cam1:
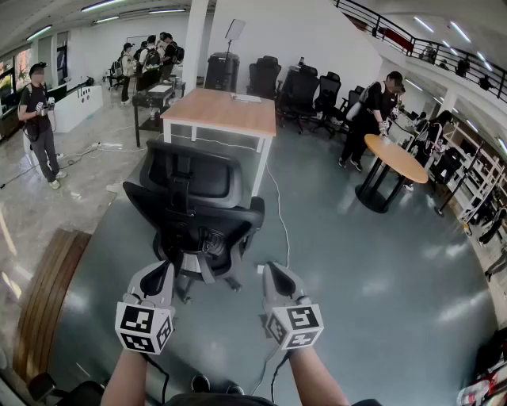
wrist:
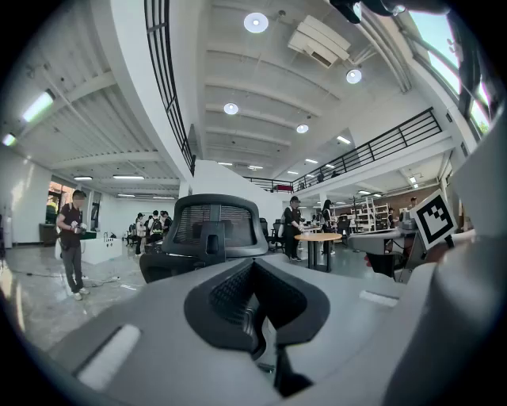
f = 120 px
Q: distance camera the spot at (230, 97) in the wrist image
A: It's about 3.96 metres away.
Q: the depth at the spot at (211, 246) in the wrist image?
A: 0.28 metres.
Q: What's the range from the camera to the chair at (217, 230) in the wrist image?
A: That's 0.29 metres.
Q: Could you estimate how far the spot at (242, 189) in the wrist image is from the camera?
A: I'd say 4.87 metres.
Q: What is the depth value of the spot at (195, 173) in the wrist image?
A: The depth is 4.39 metres.
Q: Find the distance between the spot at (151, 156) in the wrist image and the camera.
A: About 1.93 metres from the camera.
